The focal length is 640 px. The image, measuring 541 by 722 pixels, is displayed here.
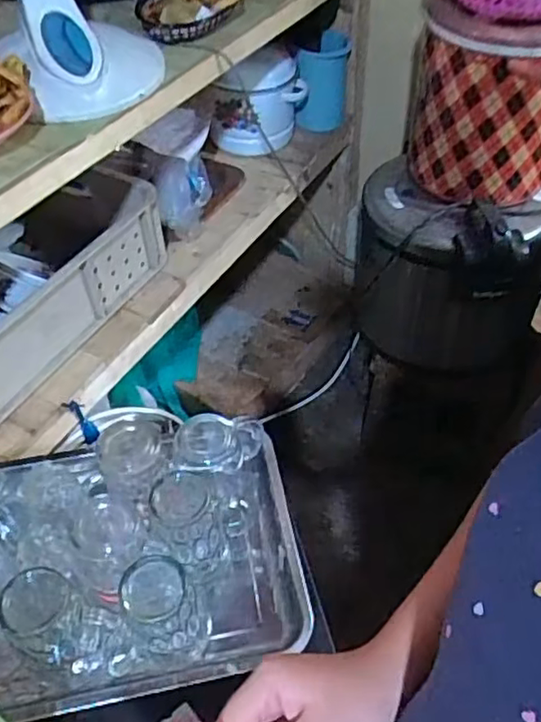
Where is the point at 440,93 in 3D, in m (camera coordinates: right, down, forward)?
(0.297, -0.467, 1.107)

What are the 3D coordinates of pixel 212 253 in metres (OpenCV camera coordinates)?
(-0.102, -0.189, 1.133)

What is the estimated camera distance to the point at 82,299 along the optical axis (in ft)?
3.098

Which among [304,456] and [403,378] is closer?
[403,378]

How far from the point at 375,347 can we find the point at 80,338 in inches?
26.39

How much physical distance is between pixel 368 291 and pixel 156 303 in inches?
17.60

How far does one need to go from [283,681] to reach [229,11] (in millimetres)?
921

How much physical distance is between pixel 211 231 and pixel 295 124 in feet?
1.275

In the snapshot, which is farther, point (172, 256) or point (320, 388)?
point (320, 388)

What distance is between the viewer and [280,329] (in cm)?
165.6

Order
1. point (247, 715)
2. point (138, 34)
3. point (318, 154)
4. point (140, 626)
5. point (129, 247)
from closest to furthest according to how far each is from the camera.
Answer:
point (247, 715) < point (140, 626) < point (138, 34) < point (129, 247) < point (318, 154)

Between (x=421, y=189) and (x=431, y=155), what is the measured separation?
0.067m

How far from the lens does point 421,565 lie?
1.464 m

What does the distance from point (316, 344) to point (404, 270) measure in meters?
0.471

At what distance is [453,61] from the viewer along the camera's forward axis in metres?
1.051

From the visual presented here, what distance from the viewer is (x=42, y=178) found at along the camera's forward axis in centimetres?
71.0

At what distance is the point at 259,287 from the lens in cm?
172.7

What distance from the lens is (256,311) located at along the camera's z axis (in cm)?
171.0

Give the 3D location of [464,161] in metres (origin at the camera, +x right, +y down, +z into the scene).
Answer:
(0.347, -0.357, 1.135)

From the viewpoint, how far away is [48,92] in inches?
30.54

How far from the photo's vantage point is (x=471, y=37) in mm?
1025

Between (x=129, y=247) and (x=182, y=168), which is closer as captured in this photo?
(x=129, y=247)

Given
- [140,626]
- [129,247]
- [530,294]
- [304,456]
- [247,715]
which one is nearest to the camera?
[247,715]
